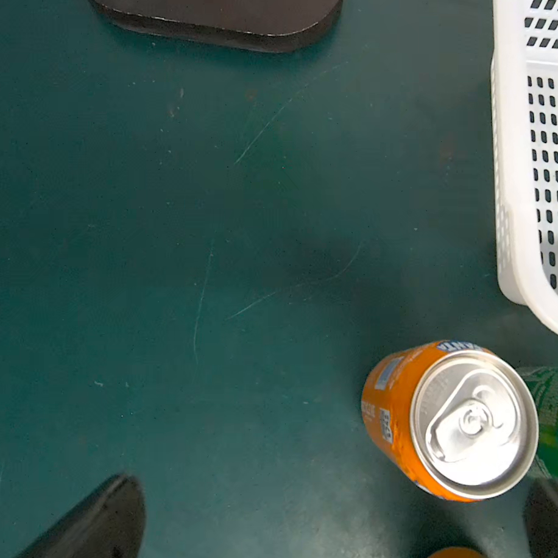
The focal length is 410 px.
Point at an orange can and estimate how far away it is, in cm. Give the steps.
Pixel: (448, 410)
Opposite edges: (401, 469), (508, 364)
Apparent span = √((508 − 401)² + (469 − 364)²) = 150 px
True span ≈ 6.2 cm
Distance = focal length × true span ÷ apparent span = 410 × 6.2 ÷ 150 = 16.9 cm
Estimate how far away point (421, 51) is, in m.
0.342
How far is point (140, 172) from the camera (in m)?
0.305
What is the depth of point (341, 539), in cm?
25.7
